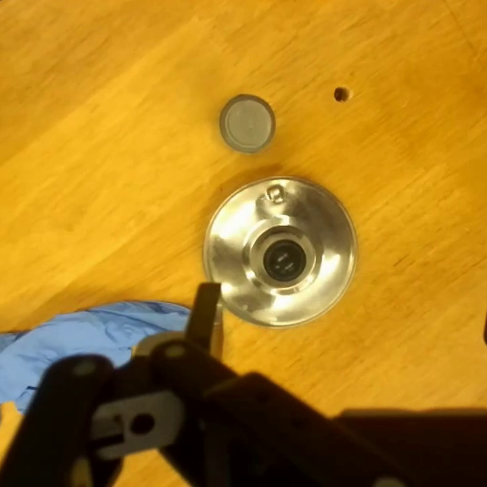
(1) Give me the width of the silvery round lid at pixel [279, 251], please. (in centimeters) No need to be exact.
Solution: about 9 centimeters
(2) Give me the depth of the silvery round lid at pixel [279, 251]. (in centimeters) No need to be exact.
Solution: about 28 centimeters
